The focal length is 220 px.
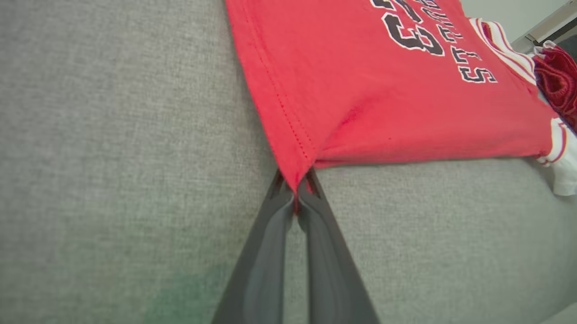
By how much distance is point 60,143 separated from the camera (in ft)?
0.258

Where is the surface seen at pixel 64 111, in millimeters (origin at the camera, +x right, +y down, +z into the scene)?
(-88, -17, 82)

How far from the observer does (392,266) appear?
11.7 cm

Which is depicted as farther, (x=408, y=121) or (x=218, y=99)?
(x=408, y=121)

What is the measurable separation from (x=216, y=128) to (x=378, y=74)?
125 mm

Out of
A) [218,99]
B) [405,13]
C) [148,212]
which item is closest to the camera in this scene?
[148,212]

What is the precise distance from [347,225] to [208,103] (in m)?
0.093

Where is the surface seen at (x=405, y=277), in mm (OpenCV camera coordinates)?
(65, 68, 119)

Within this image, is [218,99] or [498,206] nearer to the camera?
[218,99]

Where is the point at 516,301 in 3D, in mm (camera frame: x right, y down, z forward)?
(175, 112, 154)

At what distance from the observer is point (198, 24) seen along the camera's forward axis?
0.392ft

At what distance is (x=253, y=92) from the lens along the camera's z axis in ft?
0.361

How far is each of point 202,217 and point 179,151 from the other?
0.097ft

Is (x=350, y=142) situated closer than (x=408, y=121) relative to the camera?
Yes

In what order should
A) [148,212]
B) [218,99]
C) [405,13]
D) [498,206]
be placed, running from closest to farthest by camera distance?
[148,212] < [218,99] < [498,206] < [405,13]

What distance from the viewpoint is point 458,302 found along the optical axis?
0.130 m

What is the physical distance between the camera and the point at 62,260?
70 mm

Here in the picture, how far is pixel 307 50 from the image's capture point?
0.143 meters

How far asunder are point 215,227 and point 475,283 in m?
0.171

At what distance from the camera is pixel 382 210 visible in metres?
0.124

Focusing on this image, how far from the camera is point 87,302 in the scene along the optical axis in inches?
2.75

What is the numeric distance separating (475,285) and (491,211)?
59 mm

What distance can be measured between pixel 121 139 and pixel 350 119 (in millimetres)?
116
